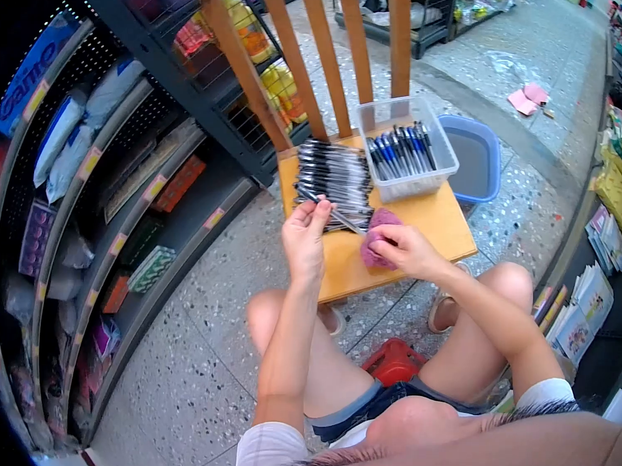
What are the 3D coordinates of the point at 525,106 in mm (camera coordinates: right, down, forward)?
(1020, -643, 798)

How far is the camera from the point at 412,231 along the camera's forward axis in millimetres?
337

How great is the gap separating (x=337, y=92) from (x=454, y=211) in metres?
0.34

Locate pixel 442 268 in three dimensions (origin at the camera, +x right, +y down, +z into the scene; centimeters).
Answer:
(18.4, 5.1, 32.2)

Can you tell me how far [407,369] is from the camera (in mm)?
517

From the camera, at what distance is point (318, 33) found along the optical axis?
0.34m

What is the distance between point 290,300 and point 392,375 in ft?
1.28

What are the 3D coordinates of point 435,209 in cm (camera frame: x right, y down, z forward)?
(26.2, -5.1, 49.5)

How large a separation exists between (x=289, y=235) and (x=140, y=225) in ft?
2.96

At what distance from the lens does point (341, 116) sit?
509 mm

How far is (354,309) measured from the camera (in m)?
0.84

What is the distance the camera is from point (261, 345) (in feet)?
1.37

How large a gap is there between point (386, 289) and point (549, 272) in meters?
0.67

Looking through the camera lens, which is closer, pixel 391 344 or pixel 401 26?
pixel 401 26

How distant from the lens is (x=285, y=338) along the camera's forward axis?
0.35 meters

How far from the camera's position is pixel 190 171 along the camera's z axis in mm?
916

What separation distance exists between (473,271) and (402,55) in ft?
2.36

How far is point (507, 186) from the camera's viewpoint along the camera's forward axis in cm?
78.7

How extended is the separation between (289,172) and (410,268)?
35.6cm
